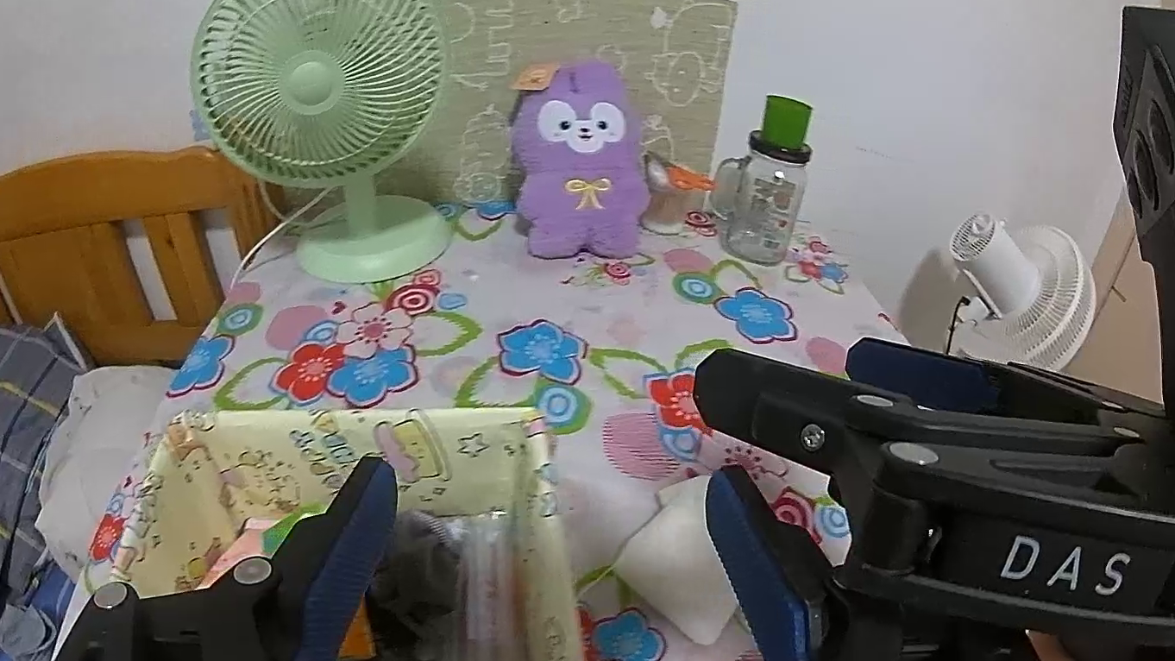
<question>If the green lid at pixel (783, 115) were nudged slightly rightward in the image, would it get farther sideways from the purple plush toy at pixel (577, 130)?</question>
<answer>Yes</answer>
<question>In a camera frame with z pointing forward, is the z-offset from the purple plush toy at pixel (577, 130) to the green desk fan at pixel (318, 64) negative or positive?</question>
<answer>Negative</answer>
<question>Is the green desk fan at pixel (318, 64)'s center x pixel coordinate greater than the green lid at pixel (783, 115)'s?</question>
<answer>No</answer>
